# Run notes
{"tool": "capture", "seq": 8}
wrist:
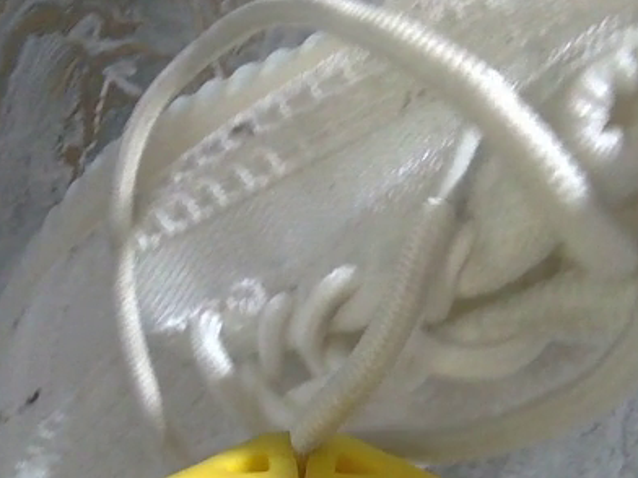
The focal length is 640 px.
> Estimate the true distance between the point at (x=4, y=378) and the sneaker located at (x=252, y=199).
73 millimeters
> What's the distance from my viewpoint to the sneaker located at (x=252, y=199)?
114 millimeters
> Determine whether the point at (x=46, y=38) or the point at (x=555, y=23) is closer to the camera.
The point at (x=555, y=23)
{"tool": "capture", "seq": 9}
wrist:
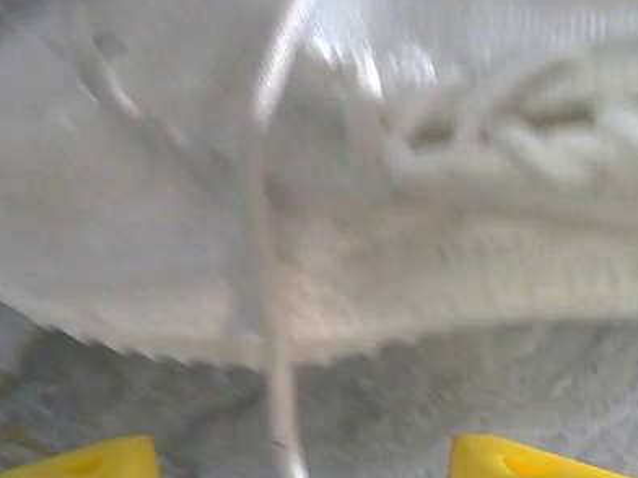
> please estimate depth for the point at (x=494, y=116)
94 millimeters
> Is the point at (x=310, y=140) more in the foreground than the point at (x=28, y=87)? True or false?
True
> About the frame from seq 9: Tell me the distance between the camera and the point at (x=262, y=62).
119 millimeters
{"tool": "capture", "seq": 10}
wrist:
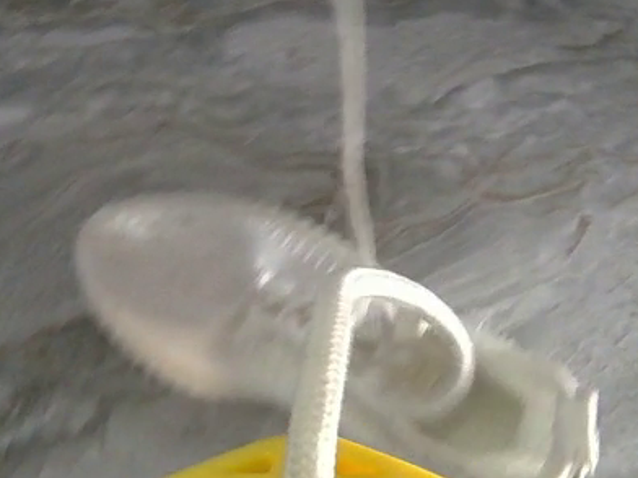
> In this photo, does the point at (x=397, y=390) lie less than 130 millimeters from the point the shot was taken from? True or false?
False
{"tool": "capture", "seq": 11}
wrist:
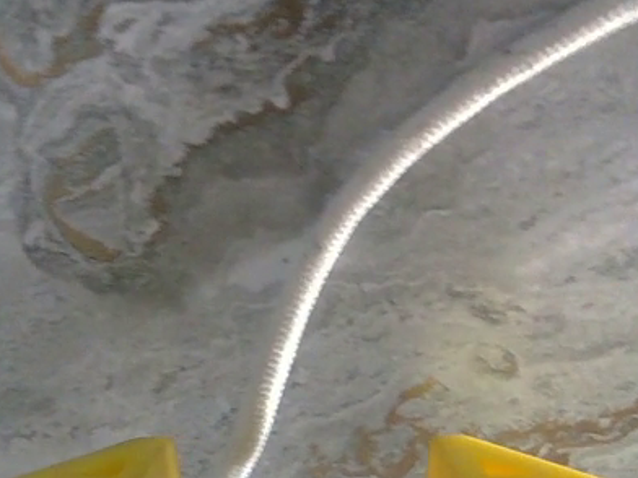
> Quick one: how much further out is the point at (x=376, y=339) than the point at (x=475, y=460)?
21 millimeters
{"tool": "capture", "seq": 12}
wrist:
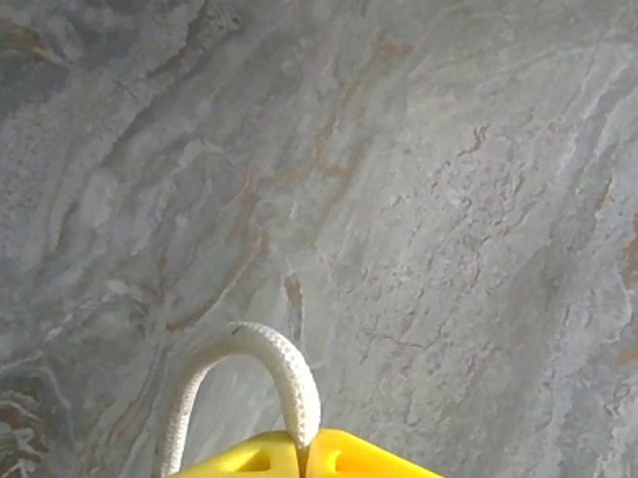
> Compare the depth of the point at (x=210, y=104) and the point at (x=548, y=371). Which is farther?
The point at (x=210, y=104)
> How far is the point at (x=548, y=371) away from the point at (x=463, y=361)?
28 millimeters
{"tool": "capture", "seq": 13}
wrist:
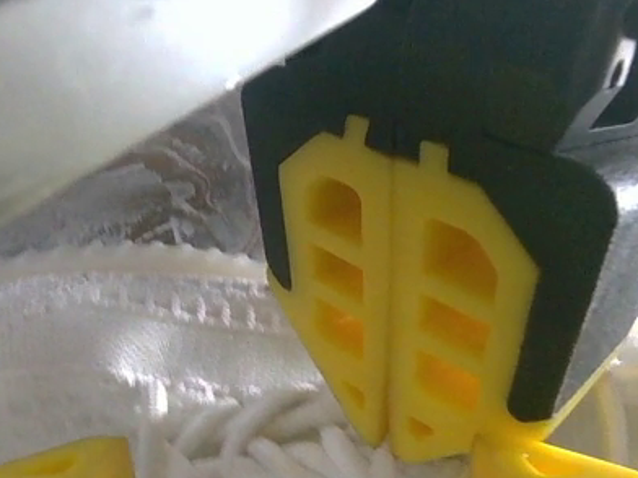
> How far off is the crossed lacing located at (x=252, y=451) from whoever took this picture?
128 millimeters
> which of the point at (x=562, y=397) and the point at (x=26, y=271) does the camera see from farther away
The point at (x=26, y=271)
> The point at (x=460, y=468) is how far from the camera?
117 millimeters
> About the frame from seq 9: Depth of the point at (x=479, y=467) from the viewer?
79 millimeters
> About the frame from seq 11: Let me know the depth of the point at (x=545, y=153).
90 millimeters
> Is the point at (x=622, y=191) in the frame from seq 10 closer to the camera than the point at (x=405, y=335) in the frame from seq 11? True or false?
False
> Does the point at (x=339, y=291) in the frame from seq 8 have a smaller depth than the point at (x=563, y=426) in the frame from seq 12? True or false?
True
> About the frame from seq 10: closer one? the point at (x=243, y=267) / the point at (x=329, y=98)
The point at (x=243, y=267)
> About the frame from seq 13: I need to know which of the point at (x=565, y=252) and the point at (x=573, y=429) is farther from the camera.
The point at (x=573, y=429)
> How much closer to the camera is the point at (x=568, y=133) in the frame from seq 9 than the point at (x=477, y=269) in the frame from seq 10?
228 millimeters
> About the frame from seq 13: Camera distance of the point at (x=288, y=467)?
125 millimeters
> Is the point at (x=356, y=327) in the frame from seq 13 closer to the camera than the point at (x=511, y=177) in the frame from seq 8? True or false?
False
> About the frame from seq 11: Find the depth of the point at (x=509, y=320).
100 millimeters
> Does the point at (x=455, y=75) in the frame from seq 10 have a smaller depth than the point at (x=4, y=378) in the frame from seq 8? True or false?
False
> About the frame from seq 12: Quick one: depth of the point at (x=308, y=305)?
236 millimeters
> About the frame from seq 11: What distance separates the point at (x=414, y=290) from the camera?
98 millimeters
